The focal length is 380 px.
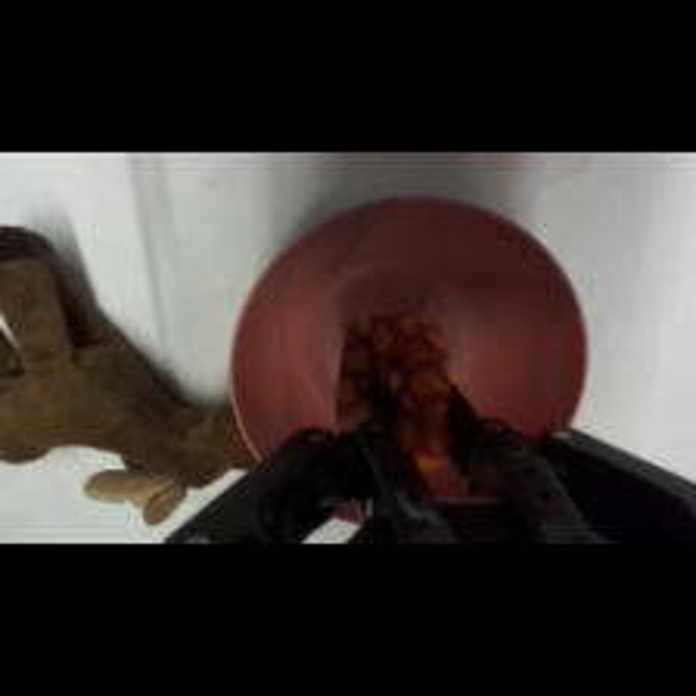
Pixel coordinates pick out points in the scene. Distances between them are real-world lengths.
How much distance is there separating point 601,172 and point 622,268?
0.194 ft

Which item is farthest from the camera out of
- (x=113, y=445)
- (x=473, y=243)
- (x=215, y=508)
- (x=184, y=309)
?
(x=184, y=309)

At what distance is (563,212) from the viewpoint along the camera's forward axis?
221 mm

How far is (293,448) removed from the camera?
0.350 feet

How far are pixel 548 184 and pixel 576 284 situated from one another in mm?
63

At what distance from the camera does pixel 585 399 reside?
25.7 cm

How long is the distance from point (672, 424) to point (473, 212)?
22.9 centimetres

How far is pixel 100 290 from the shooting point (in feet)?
0.77

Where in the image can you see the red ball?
[408,374]

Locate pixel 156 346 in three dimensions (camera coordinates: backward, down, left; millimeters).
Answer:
(-246, -4, 126)

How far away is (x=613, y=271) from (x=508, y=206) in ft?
0.26

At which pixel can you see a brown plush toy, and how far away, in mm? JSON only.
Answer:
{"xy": [79, 396], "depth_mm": 202}

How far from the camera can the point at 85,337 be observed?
22.2 centimetres

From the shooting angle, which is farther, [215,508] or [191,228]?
[191,228]

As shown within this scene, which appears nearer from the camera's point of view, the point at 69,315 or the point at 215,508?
the point at 215,508

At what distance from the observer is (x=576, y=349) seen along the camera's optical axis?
0.18 m

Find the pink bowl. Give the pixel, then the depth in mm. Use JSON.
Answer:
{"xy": [514, 312], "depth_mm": 209}

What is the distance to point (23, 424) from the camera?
0.21 m

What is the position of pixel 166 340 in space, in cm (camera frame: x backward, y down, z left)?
(-24.5, -0.8, 11.9)

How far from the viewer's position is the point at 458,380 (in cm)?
24.8
